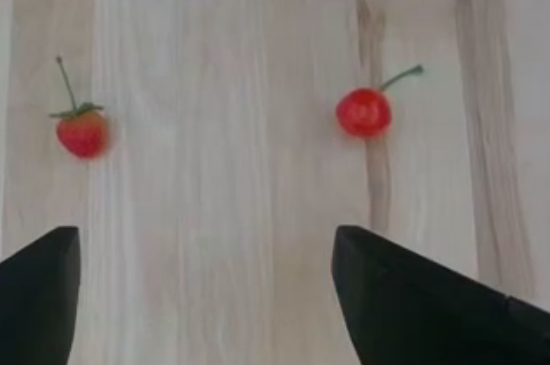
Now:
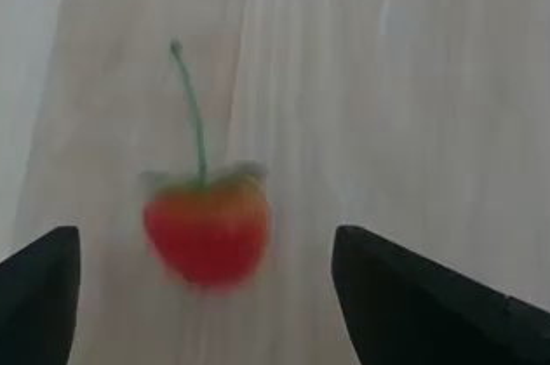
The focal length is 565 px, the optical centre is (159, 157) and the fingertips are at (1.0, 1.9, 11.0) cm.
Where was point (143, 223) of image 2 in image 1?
[53, 136]
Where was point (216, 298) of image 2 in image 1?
[92, 164]
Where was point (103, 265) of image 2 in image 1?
[43, 159]
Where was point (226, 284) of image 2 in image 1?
[93, 157]
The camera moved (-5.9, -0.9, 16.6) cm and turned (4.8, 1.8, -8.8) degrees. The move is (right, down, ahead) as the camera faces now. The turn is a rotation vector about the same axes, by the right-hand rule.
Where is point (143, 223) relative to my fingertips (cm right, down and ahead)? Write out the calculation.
In image 1: (53, 136)
Lens distortion: small
With the camera's turn undone = (53, 136) rotated by (-4.8, -1.8, 8.8) degrees = (36, 166)
Parallax in x = 36 - 143 = -107 px
Pixels from centre = 36 - 159 = -123 px
Depth = (focal length * move right - pixels from centre * move ahead) / parallax = (565 * (-5.9) - (-123) * 16.6) / (-107) = (-3333.5 - (-2041.8)) / (-107) = -1291.7 / (-107) = 12.1 cm
Right of the camera = (x - centre x) * depth / focal length = (143 - 159) * 12.1 / 565 = -0.3 cm
Down from the camera = (y - centre y) * depth / focal length = (223 - 157) * 12.1 / 565 = 1.4 cm
Offset = (right, down, depth) - fingertips = (-0.3, 1.4, 12.1) - (1.0, 1.9, 11.0) = (-1.3, -0.5, 1.1) cm
If I closed now, would that point be between the fingertips? maybe
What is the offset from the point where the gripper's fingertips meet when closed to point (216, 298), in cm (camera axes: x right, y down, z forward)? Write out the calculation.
In image 1: (92, 164)
Lens distortion: small
With the camera's turn undone = (92, 164) rotated by (-4.8, -1.8, 8.8) degrees = (70, 200)
Parallax in x = 70 - 216 = -146 px
Pixels from centre = 70 - 159 = -89 px
Depth = (focal length * move right - pixels from centre * move ahead) / parallax = (565 * (-5.9) - (-89) * 16.6) / (-146) = (-3333.5 - (-1477.4)) / (-146) = -1856.1 / (-146) = 12.7 cm
Right of the camera = (x - centre x) * depth / focal length = (216 - 159) * 12.7 / 565 = 1.3 cm
Down from the camera = (y - centre y) * depth / focal length = (298 - 157) * 12.7 / 565 = 3.2 cm
Offset = (right, down, depth) - fingertips = (1.3, 3.2, 12.7) - (1.0, 1.9, 11.0) = (0.3, 1.3, 1.7) cm
If I closed now, would that point be between the fingertips? maybe
